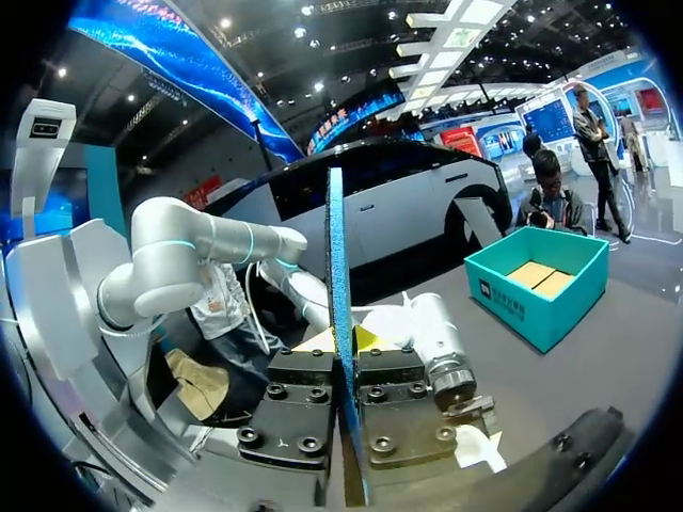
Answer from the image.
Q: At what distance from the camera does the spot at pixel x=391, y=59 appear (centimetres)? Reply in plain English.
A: Relative to the camera, the spot at pixel x=391, y=59 sits at a depth of 407.3 cm.
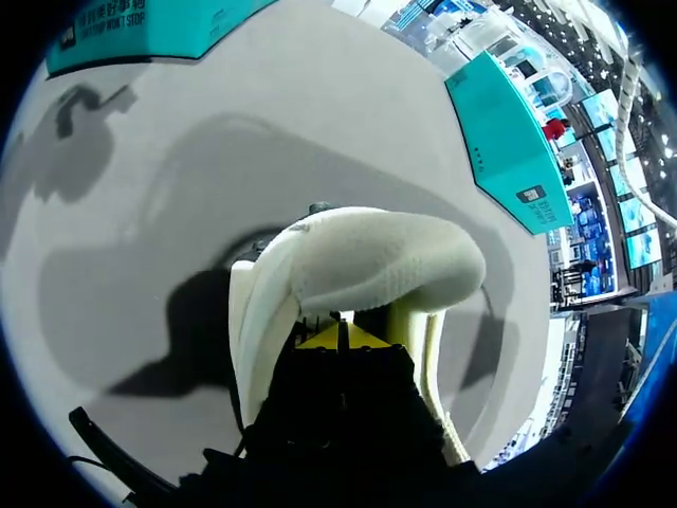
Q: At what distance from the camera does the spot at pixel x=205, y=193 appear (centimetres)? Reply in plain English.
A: Relative to the camera, the spot at pixel x=205, y=193 sits at a depth of 13.2 cm.
